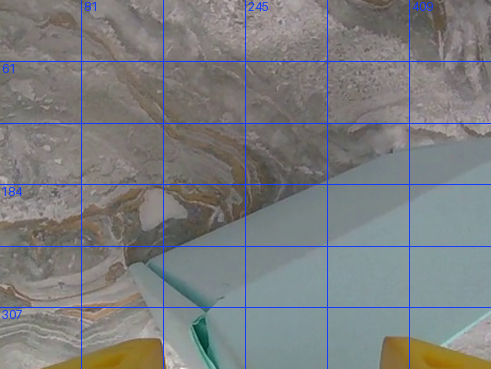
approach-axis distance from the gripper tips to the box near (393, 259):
45 millimetres
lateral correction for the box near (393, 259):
right
